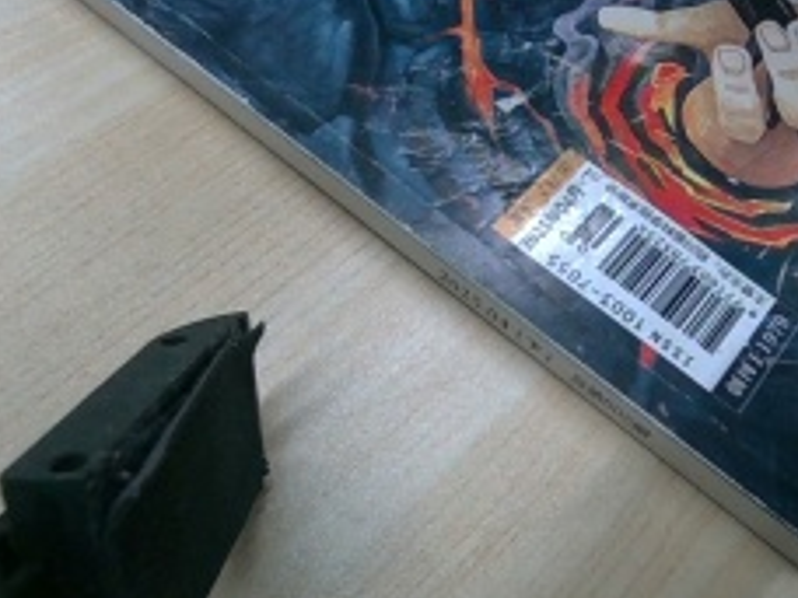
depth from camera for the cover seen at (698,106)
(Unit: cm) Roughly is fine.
12

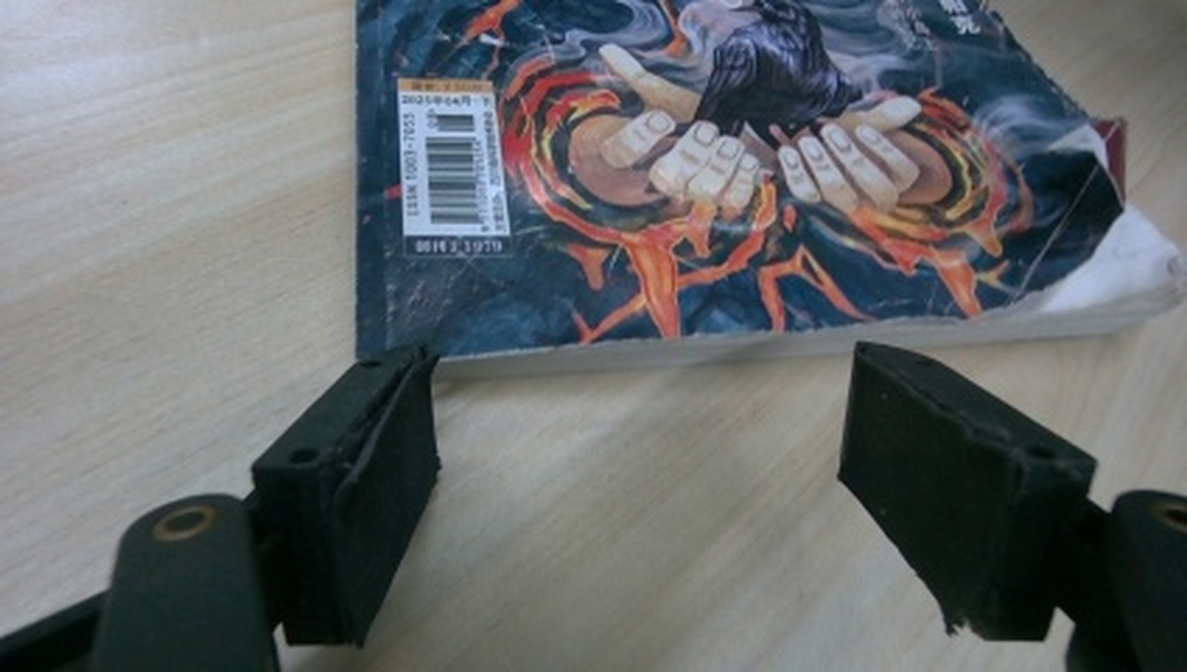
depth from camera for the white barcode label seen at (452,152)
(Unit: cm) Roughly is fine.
11

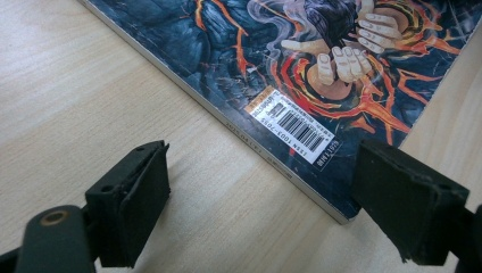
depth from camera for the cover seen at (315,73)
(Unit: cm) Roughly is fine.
13

